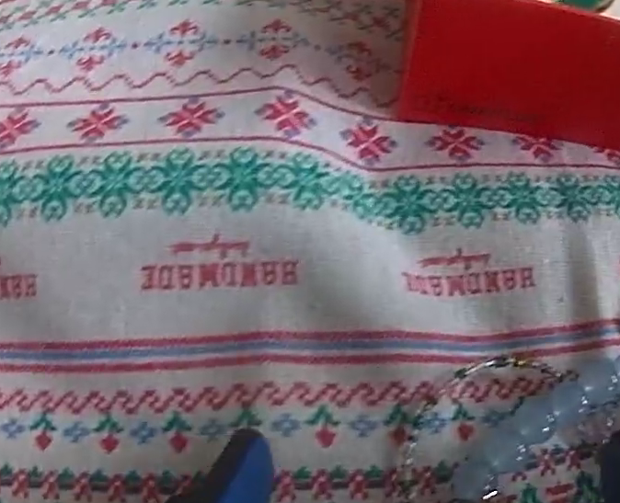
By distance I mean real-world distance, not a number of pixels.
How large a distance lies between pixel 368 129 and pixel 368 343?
72 millimetres

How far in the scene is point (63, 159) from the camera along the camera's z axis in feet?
0.488

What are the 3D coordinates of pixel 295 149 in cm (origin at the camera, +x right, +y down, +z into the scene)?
(-0.4, -2.8, 15.5)

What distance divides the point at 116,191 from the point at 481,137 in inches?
4.45

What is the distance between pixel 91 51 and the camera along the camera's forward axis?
0.553ft

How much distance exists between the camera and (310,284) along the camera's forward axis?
0.472 ft

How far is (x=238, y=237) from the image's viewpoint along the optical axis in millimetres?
145

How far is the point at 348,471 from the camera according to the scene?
0.129m

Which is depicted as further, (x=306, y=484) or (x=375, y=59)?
(x=375, y=59)

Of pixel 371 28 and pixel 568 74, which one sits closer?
pixel 568 74

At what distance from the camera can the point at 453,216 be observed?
0.525 feet

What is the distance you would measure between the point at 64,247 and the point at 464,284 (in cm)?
11.1

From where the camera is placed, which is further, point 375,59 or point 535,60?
point 375,59

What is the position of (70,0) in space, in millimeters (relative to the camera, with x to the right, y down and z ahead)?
(-93, -92, 182)

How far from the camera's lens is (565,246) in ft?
0.506

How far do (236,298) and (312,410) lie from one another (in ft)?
0.111

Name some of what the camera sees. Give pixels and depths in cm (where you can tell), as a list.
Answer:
- red box [603,84]: 14.6 cm
- pale blue bead bracelet [568,462]

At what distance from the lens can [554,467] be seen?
131 mm
